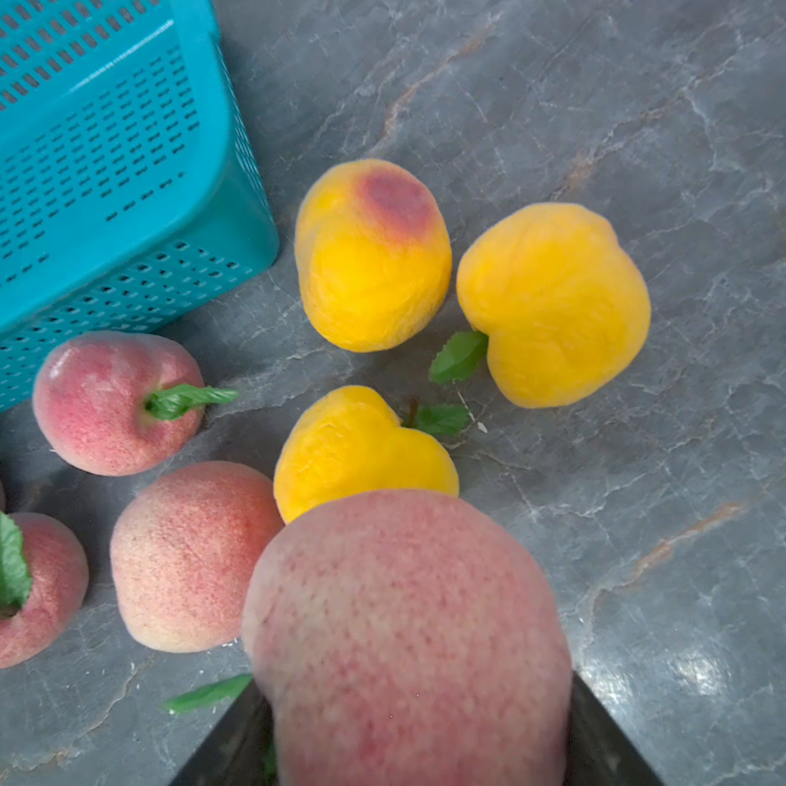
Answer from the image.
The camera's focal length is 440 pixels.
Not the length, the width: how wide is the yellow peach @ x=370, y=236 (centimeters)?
6.6 centimeters

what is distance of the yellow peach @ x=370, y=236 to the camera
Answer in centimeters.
17.5 centimeters

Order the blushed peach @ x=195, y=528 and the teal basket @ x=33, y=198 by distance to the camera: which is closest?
the blushed peach

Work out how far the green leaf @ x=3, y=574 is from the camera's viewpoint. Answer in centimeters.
22.2 centimeters

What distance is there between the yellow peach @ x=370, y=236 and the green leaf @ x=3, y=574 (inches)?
9.6 inches

